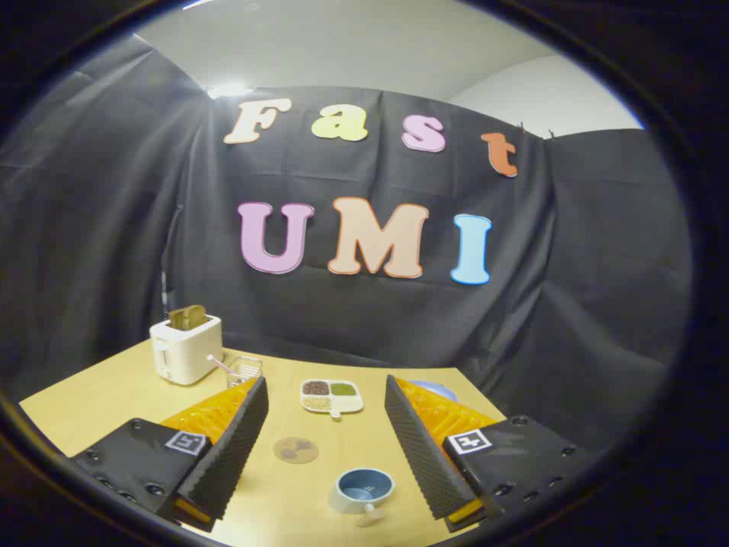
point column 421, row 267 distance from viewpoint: 865 millimetres.
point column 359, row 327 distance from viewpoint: 859 millimetres.
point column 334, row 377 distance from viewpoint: 632 millimetres.
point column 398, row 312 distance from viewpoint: 864 millimetres.
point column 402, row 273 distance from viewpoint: 861 millimetres.
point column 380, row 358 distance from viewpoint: 865 millimetres.
